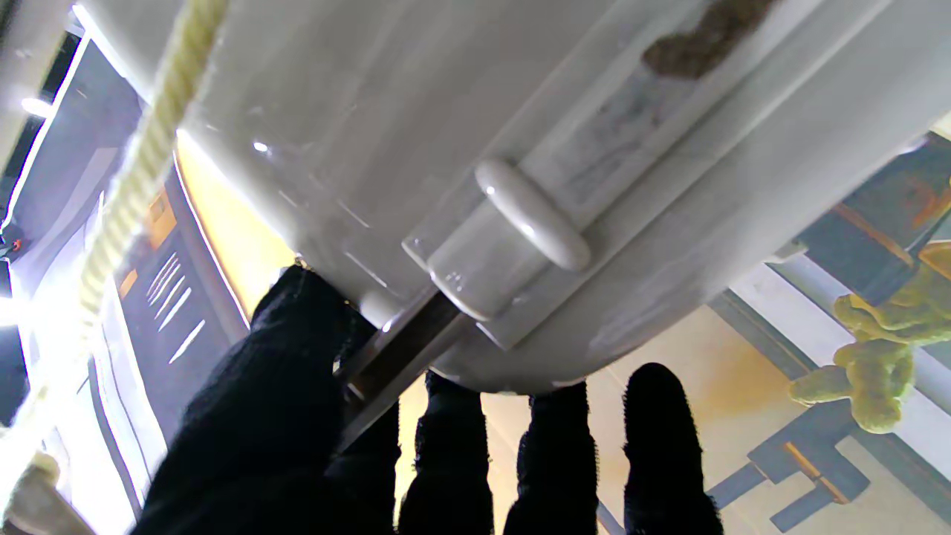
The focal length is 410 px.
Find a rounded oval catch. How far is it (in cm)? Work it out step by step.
Location: (530, 215)
Endpoints: (480, 162), (586, 267)
Size in pixels = sqrt((586 - 480)^2 + (267 - 162)^2) = 149 px
Actual size: about 2.4 cm
Depth = focal length * actual size / size in pixels = 410 * 2.4 / 149 = 6.6 cm
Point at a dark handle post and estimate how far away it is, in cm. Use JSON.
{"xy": [393, 357], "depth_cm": 8.0}
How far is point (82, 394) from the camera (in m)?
0.614
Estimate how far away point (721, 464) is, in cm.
24.6
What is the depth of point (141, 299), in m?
0.560
